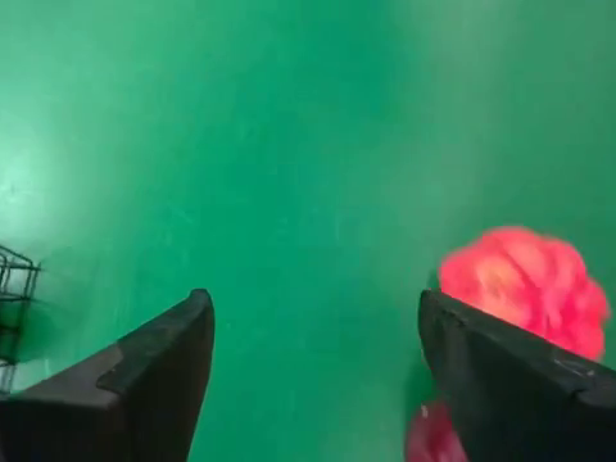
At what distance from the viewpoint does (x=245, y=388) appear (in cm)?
27.6

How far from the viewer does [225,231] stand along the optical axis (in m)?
0.30

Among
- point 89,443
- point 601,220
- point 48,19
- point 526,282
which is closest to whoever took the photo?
point 89,443

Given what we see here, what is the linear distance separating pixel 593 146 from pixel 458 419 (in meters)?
0.24

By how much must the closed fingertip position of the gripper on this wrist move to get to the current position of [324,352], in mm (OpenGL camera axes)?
(7, -59, -161)

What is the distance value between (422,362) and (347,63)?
0.690 feet

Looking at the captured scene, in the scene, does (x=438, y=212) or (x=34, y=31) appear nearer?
(x=438, y=212)

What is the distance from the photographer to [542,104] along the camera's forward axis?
0.27 m

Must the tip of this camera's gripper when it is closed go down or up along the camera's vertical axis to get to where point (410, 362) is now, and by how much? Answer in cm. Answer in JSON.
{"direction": "down", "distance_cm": 6.1}

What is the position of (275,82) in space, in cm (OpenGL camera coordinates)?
(-2.5, 11.1, -31.1)

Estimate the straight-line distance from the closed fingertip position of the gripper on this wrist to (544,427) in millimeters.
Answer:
57

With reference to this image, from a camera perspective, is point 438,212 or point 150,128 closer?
point 438,212

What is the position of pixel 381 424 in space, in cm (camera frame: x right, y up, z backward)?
(4.5, -11.9, -25.7)

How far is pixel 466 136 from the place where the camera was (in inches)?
10.93

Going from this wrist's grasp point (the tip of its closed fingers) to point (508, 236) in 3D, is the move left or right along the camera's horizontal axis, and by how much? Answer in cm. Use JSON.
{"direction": "right", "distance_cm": 9.6}

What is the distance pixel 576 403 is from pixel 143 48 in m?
0.38

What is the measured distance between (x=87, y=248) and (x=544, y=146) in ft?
1.09

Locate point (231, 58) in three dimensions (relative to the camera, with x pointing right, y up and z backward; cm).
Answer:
(-6.0, 13.5, -32.2)

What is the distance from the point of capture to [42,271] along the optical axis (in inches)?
12.69

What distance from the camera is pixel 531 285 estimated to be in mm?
196

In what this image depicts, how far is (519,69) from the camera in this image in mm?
278

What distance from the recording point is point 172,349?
74mm

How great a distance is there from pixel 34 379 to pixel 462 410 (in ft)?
1.11

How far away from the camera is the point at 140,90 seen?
0.33m

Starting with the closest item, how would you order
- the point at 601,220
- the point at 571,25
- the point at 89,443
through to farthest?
1. the point at 89,443
2. the point at 601,220
3. the point at 571,25

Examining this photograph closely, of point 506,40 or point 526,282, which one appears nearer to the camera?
point 526,282

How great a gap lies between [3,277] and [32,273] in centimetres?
3.0
